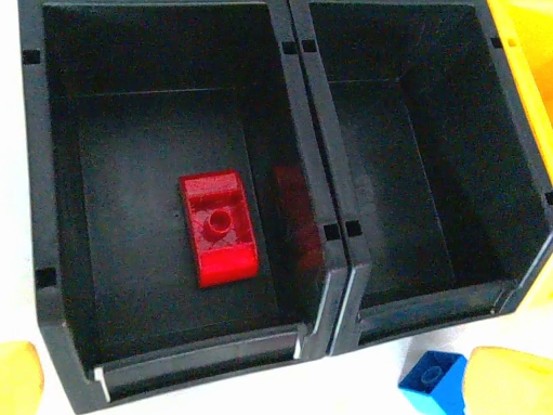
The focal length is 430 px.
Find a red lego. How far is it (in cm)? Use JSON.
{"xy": [219, 220], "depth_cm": 23.3}
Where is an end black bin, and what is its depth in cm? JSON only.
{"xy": [156, 87], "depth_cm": 25.7}
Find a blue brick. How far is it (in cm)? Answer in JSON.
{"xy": [433, 383], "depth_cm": 23.0}
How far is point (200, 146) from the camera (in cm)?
26.0
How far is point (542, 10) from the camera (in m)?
0.251
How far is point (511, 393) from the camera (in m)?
0.079
